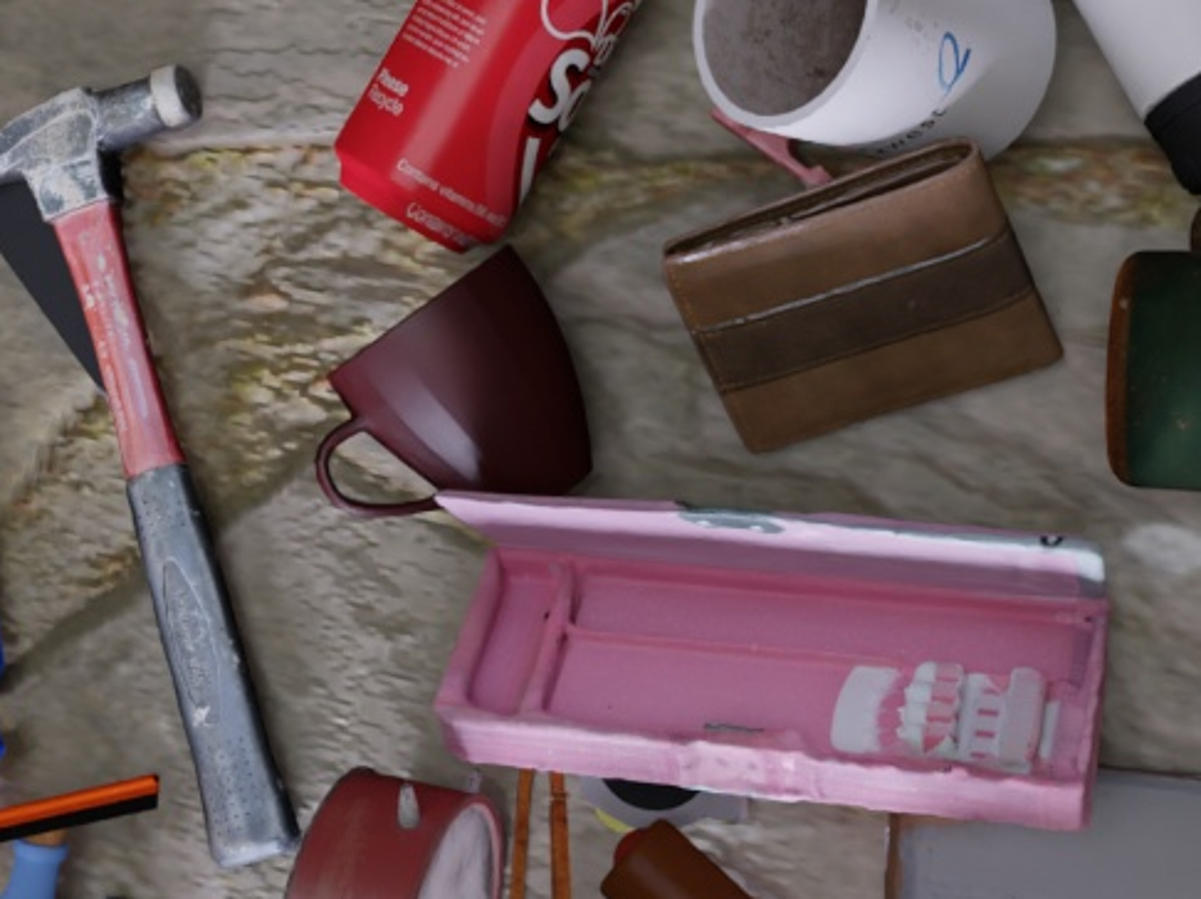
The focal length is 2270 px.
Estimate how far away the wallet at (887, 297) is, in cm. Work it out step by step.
Edge pixels: (702, 363), (1019, 244)
True size ≈ 12.1 cm
Apparent size = √((1019 - 702)² + (363 - 244)²) = 339 px
Distance = focal length · true size / apparent size = 2270 · 12.1 / 339 = 81.0 cm
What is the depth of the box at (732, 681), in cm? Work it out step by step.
Edge pixels: (463, 625), (1104, 690)
True size ≈ 22.5 cm
Apparent size = √((1104 - 463)² + (690 - 625)²) = 644 px
Distance = focal length · true size / apparent size = 2270 · 22.5 / 644 = 79.3 cm
